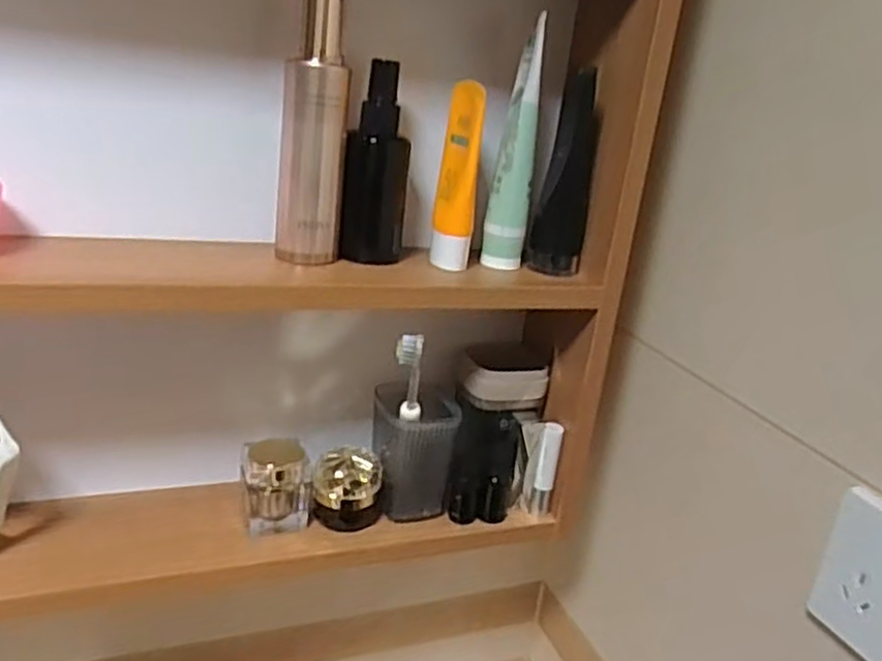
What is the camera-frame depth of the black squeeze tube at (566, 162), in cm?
56.5
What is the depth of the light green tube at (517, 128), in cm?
54.4
